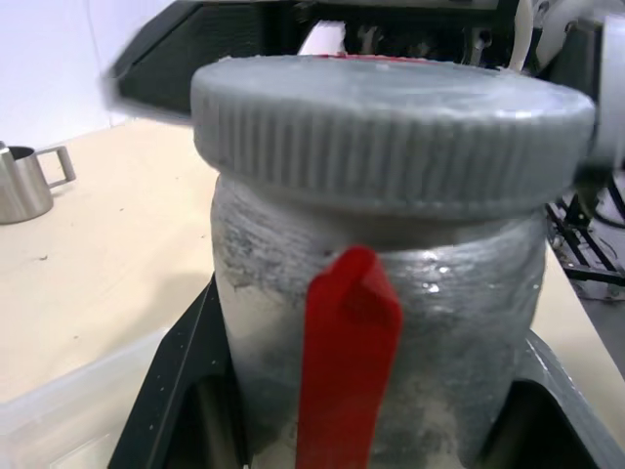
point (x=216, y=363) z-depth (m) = 0.060
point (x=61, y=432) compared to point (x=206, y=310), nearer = point (x=206, y=310)
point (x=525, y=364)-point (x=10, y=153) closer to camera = point (x=525, y=364)
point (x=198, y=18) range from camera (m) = 0.085
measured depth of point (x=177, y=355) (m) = 0.062
